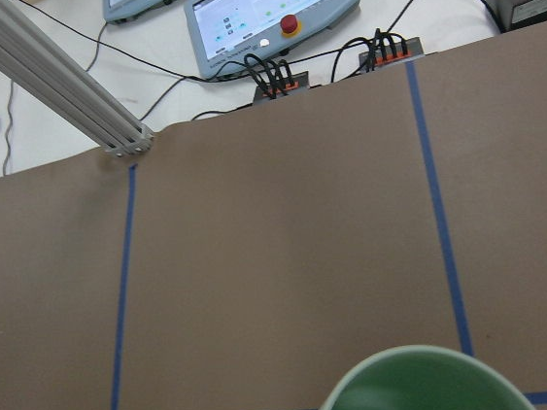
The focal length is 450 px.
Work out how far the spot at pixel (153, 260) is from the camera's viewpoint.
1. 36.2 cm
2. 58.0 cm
2. 58.0 cm
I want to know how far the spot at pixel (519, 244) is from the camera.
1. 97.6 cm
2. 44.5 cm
2. 44.5 cm
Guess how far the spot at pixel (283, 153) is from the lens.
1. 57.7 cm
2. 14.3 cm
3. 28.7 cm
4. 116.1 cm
1. 57.7 cm
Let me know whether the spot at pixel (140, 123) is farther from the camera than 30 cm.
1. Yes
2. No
1. Yes
